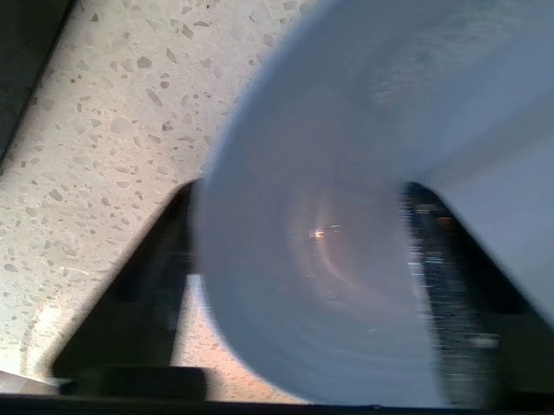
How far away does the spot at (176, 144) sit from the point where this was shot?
Around 12.7 centimeters.
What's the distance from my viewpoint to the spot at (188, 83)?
Around 11.6 centimeters.
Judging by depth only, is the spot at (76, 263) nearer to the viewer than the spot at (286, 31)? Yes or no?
No.
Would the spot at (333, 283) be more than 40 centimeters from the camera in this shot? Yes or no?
No.
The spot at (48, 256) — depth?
Around 14.7 centimeters.
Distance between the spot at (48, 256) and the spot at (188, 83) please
Around 9.2 centimeters.
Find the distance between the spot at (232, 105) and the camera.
Around 12.1 centimeters.
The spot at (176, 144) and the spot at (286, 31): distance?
Around 5.1 centimeters.
